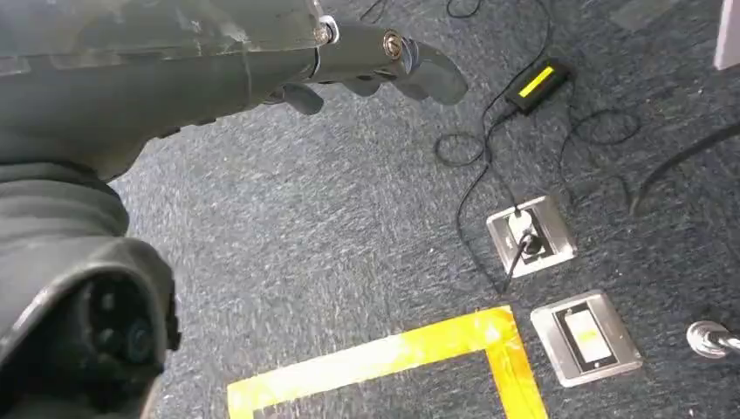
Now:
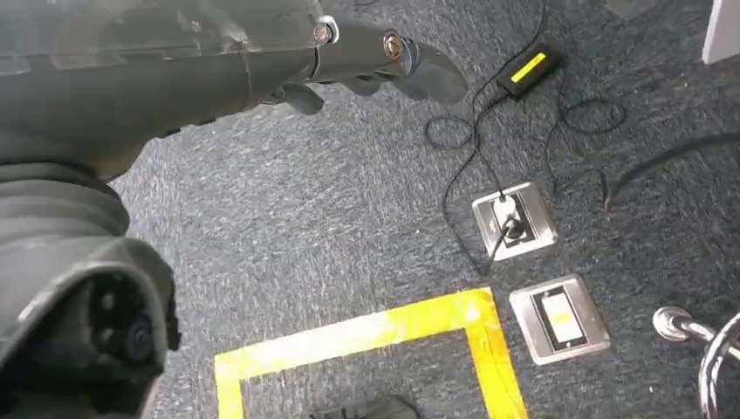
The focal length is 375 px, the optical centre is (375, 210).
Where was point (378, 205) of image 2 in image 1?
[390, 225]
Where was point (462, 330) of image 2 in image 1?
[483, 352]
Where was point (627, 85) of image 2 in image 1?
[639, 94]
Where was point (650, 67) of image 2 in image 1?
[661, 76]
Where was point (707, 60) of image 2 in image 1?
[720, 66]
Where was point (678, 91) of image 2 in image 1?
[693, 98]
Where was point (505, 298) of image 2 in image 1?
[526, 316]
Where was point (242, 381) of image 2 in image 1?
[255, 412]
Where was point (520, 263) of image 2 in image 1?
[540, 279]
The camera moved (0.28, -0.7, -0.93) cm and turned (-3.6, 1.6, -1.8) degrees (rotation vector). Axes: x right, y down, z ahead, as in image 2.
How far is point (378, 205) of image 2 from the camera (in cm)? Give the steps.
Match in image 1: (390, 225)
Lens distortion: small
Corrected for the turn = (390, 225) rotated by (3.6, -1.6, 1.8) degrees = (379, 202)
Shift in y = 202 - 205 = -3 px, too small to triangulate
Estimated depth ≈ 73.5 cm
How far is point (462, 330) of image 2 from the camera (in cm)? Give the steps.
Match in image 1: (483, 352)
Lens distortion: small
Corrected for the turn = (483, 352) rotated by (3.6, -1.6, 1.8) degrees = (466, 328)
Shift in x = 466 - 462 = 4 px, too small to triangulate
Estimated depth ≈ 62.3 cm
